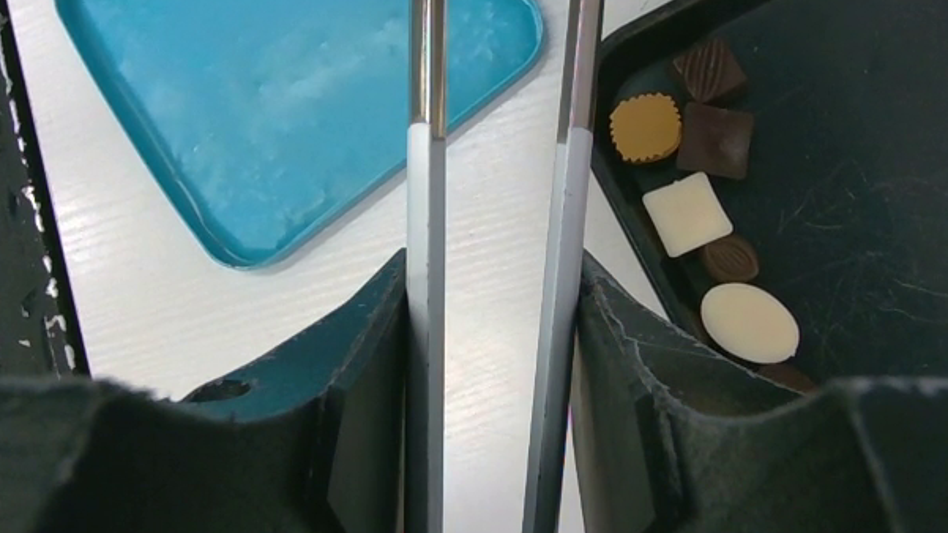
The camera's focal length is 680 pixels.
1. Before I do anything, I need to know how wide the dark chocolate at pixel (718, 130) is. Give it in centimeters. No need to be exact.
about 3 centimetres
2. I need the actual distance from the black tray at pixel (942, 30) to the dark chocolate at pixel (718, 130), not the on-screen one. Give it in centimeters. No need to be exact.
about 10 centimetres
